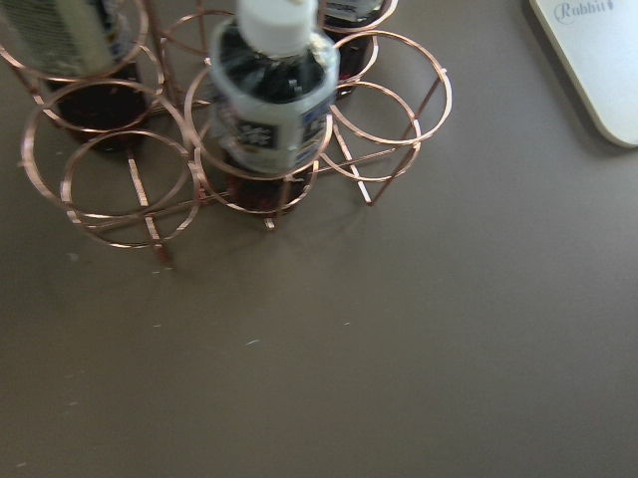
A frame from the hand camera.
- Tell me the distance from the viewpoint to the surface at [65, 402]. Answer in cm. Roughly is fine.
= 32
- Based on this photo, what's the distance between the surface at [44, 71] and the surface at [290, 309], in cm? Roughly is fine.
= 23
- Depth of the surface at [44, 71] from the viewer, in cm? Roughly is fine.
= 27
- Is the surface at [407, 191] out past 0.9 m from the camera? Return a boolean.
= false
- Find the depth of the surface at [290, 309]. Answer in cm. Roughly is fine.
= 36
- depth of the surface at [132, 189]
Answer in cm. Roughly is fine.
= 37
